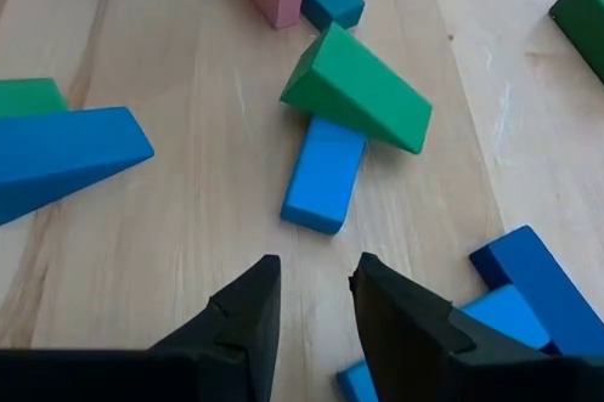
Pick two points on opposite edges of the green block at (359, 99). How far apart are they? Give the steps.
Actual size ≈ 3.2 cm
Edge pixels: (349, 127), (376, 58)
Size in pixels = √((376 - 349)² + (127 - 58)²) = 74 px
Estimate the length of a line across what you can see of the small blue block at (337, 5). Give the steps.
Actual size ≈ 3.3 cm
Edge pixels: (302, 5), (363, 5)
Size in pixels = 363 - 302 = 61 px
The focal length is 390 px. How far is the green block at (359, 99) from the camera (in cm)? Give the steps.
Distance from the camera = focal length · actual size / size in pixels = 390 · 3.2 / 74 = 16.9 cm
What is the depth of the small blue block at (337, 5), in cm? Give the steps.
Distance from the camera = focal length · actual size / size in pixels = 390 · 3.3 / 61 = 21.1 cm
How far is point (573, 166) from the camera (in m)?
0.196
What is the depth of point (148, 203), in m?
0.158
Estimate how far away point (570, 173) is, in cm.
19.4
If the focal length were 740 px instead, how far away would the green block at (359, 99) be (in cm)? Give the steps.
Distance from the camera = focal length · actual size / size in pixels = 740 · 3.2 / 74 = 32.0 cm
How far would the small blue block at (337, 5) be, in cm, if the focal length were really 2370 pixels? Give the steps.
Distance from the camera = focal length · actual size / size in pixels = 2370 · 3.3 / 61 = 128.2 cm
